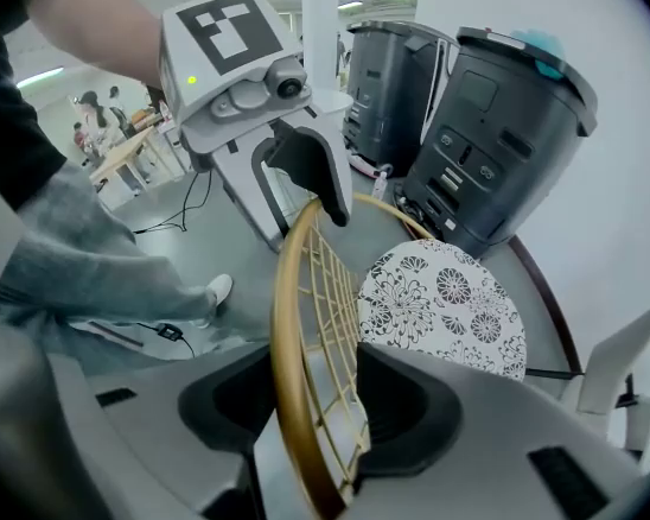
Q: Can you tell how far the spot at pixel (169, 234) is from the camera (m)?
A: The spot at pixel (169, 234) has a depth from the camera of 1.028 m.
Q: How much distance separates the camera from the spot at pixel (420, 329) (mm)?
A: Measured from the camera, the spot at pixel (420, 329) is 294 mm away.
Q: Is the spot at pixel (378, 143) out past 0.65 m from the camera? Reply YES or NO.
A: YES
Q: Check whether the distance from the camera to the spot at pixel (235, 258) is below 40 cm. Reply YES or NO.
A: NO
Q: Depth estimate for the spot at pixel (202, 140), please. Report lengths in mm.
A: Along the camera's viewing axis, the spot at pixel (202, 140) is 85 mm out.
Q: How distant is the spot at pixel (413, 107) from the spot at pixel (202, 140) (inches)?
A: The distance separating the spot at pixel (202, 140) and the spot at pixel (413, 107) is roughly 52.7 in.
